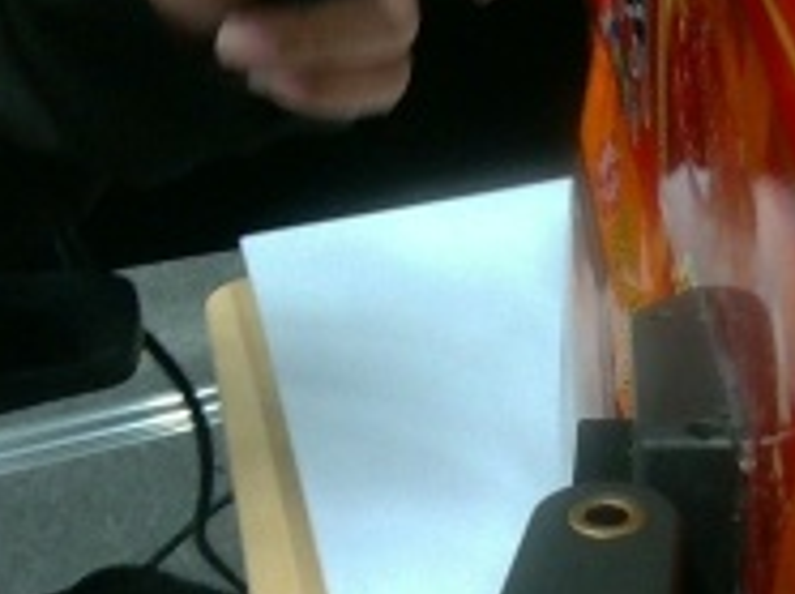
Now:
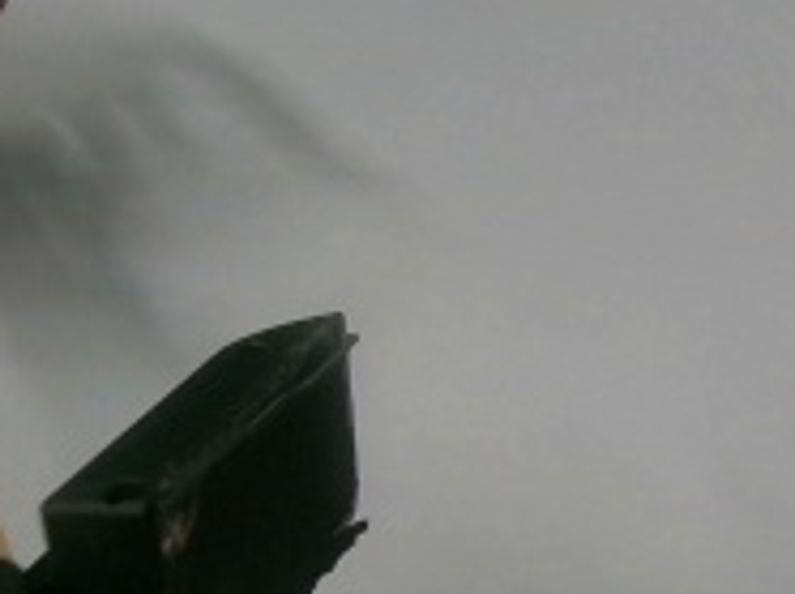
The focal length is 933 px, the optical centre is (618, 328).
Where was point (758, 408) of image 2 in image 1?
out of view
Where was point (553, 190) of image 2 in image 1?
hidden
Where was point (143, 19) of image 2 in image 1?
[482, 258]
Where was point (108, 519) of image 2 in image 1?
on the gripper
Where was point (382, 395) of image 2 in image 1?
out of view
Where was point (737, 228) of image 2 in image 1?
out of view
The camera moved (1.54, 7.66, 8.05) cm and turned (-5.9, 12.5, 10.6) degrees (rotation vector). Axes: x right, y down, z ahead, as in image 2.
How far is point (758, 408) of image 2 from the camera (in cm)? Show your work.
Same point in image 1: out of view, so can't triangulate
Depth: about 27.0 cm
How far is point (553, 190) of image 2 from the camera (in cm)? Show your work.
Same point in image 1: hidden, so can't triangulate
Depth: about 34.7 cm
